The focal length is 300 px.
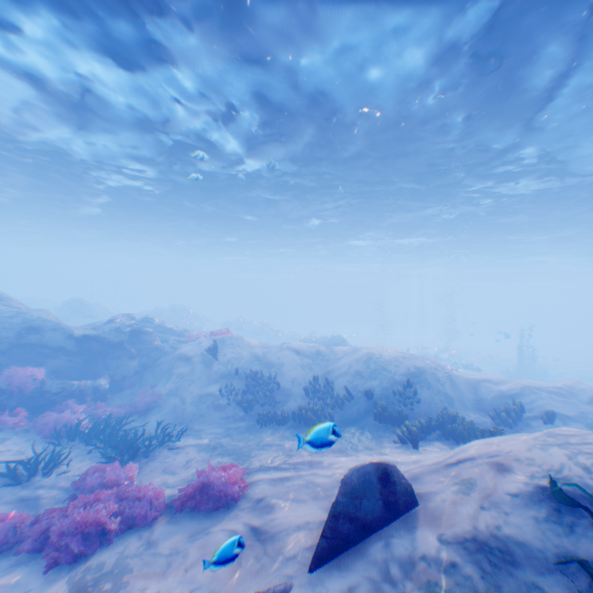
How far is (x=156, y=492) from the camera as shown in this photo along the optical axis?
6559 millimetres

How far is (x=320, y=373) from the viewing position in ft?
45.2

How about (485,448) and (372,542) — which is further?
(485,448)

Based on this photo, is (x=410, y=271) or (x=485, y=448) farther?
(x=410, y=271)

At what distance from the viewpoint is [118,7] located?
7777mm

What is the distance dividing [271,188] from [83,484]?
57.0 feet

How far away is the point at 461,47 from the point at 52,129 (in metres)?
16.9

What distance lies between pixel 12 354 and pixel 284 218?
785 inches

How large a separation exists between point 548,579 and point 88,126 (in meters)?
19.1

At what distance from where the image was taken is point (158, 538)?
18.6 ft

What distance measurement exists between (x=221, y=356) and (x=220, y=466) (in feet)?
26.5

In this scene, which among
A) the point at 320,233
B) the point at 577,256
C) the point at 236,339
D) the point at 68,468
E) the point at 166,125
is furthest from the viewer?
the point at 577,256

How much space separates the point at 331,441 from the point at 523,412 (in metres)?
9.63

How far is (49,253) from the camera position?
192ft

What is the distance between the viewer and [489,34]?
8.02 meters

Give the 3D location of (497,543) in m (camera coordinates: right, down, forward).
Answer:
(2.49, 3.06, 3.67)

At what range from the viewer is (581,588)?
3.13 m

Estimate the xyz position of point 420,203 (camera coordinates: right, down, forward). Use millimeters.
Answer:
(8761, -6595, 21000)

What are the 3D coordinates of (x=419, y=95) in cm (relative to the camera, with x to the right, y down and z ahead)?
(433, -707, 1045)

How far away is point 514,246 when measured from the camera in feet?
107

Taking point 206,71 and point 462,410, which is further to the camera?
point 462,410

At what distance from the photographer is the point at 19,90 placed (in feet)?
36.7

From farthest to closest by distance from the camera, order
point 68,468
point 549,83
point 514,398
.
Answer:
point 514,398 > point 549,83 > point 68,468
